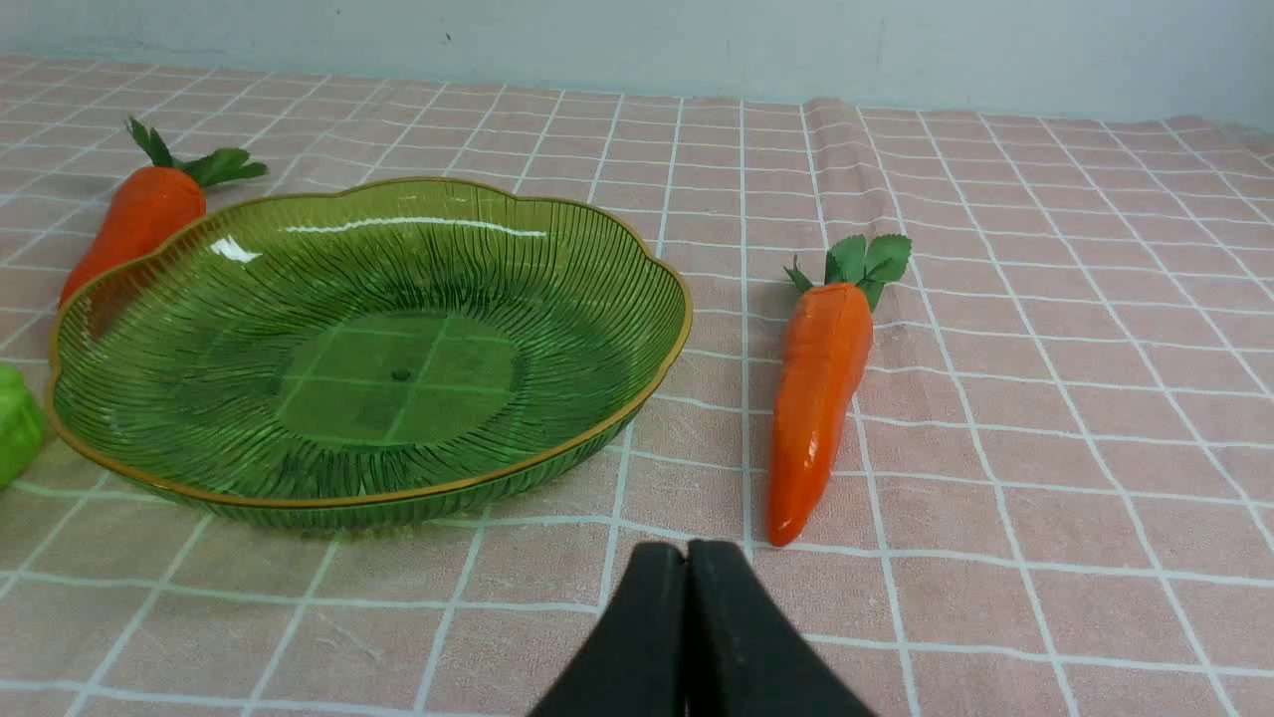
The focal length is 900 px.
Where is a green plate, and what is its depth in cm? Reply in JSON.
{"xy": [386, 345], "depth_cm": 41.1}
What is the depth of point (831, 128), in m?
0.66
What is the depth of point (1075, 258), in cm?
50.7
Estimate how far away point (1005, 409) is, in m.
0.39
